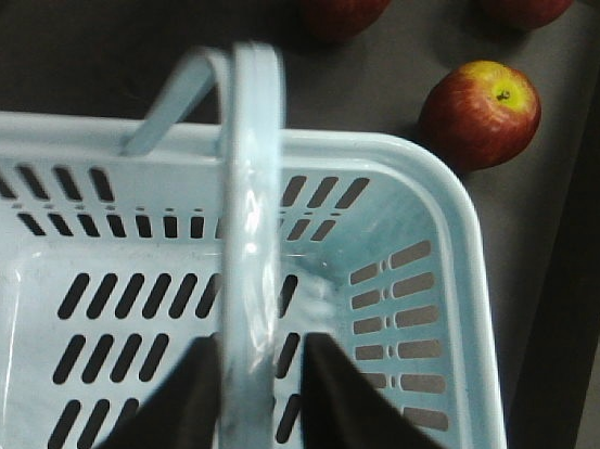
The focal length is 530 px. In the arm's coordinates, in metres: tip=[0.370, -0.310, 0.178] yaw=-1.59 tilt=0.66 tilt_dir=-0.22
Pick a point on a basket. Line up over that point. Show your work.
Basket: pixel (83, 233)
Going straight down, the gripper lands at: (263, 372)
Offset right in the image: about -0.077 m
Offset up in the image: about 0.090 m
Image right, in the arm's axes = (cos(yaw), sin(yaw)) = (cos(-1.59), sin(-1.59)) = (-0.019, -1.000)
Image up, in the arm's axes = (-sin(yaw), cos(yaw)) = (1.000, -0.019)
Move = offset right * image right + offset up * image up = -0.077 * (-0.019, -1.000) + 0.090 * (1.000, -0.019) = (0.091, 0.075) m
Target = tip + move = (0.370, -0.310) + (0.091, 0.075) = (0.461, -0.235) m
Distance to move = sqrt(0.091^2 + 0.075^2) = 0.118 m
Lined up already (within 0.02 m)? 0.118 >= 0.02, so no
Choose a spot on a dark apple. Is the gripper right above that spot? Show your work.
Dark apple: pixel (481, 114)
Going straight down, the gripper lands at: (263, 372)
Offset right in the image: about 0.174 m
Offset up in the image: about 0.169 m
Image right, in the arm's axes = (cos(yaw), sin(yaw)) = (cos(-1.59), sin(-1.59)) = (-0.019, -1.000)
Image up, in the arm's axes = (-sin(yaw), cos(yaw)) = (1.000, -0.019)
Move = offset right * image right + offset up * image up = 0.174 * (-0.019, -1.000) + 0.169 * (1.000, -0.019) = (0.166, -0.177) m
Target = tip + move = (0.370, -0.310) + (0.166, -0.177) = (0.536, -0.487) m
Distance to move = sqrt(0.166^2 + (-0.177)^2) = 0.243 m
Lined up (within 0.02 m)? 0.243 >= 0.02, so no
